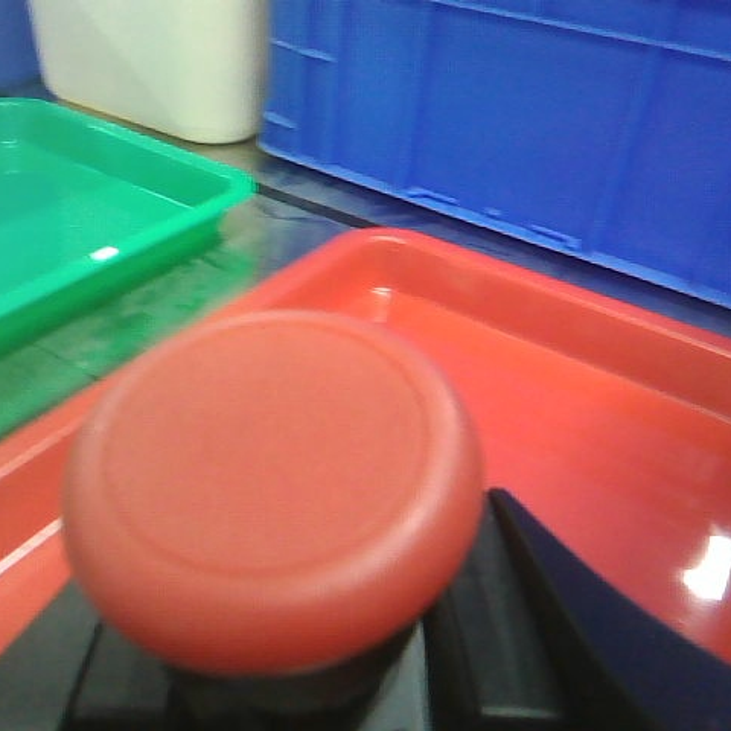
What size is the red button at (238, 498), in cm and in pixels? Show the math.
Actual size ~ 4.1 cm
Edge pixels: (64, 528), (478, 459)
Size in the image = sqrt((478 - 64)**2 + (528 - 459)**2) = 420 px
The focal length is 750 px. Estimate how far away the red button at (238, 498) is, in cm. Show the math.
Distance from the camera = focal length * actual size / size in the image = 750 * 4.1 / 420 = 7.3 cm
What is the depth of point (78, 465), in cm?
7.5
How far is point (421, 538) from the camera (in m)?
0.068
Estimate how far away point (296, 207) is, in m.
0.528
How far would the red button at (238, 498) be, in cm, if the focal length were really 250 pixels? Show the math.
Distance from the camera = focal length * actual size / size in the image = 250 * 4.1 / 420 = 2.4 cm
